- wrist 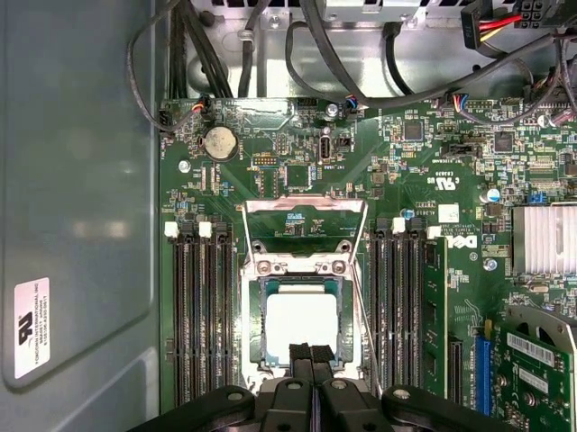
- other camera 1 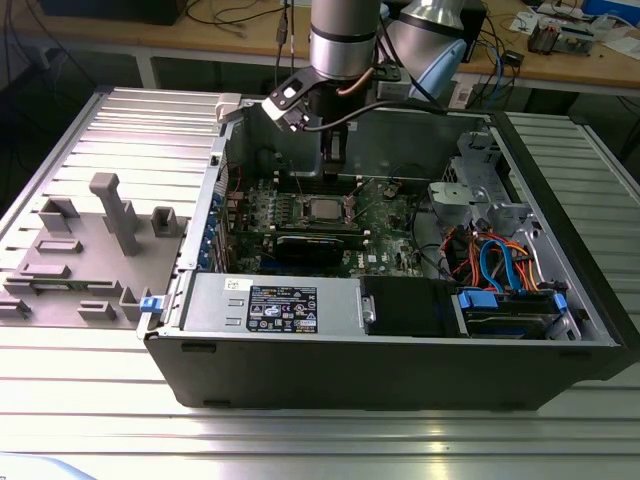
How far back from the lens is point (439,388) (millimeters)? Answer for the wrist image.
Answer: Around 200 mm.
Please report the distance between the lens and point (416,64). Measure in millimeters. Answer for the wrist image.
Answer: Around 240 mm.
